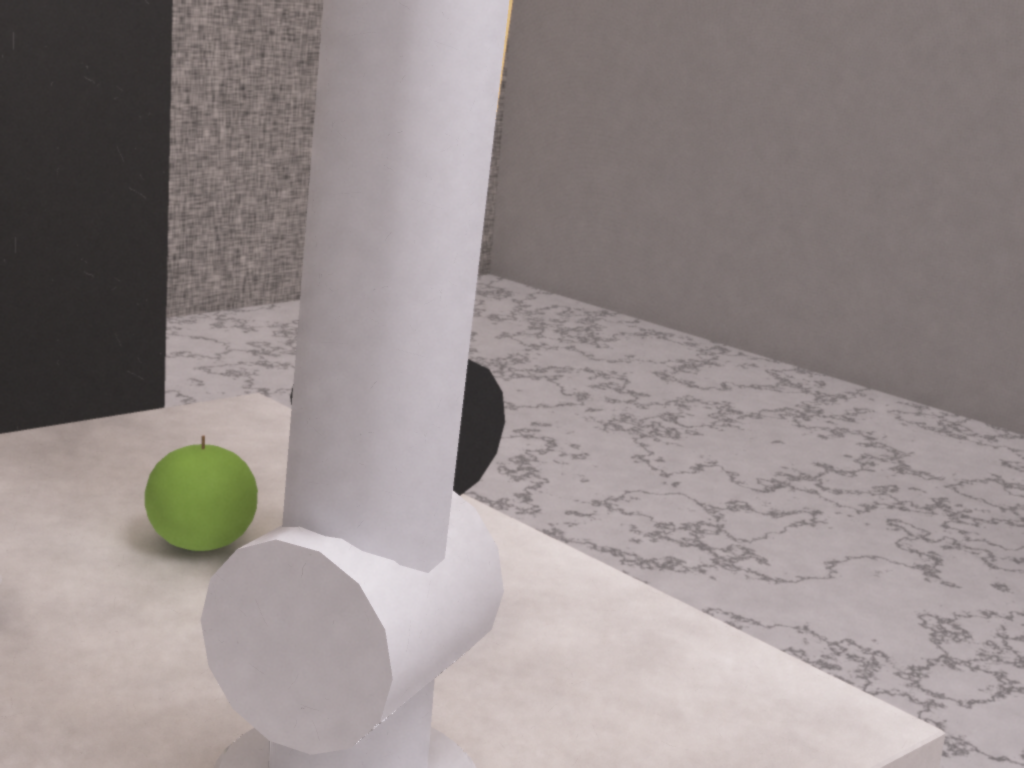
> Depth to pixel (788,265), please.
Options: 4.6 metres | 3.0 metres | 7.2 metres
4.6 metres
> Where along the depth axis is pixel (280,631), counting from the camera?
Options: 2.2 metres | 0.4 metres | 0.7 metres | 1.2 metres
0.7 metres
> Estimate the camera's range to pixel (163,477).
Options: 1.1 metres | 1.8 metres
1.1 metres
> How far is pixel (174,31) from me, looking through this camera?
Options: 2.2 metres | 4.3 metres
4.3 metres
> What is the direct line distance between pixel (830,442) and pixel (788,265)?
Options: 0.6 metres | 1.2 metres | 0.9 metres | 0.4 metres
0.9 metres
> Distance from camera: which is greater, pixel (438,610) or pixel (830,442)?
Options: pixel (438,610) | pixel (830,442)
pixel (830,442)
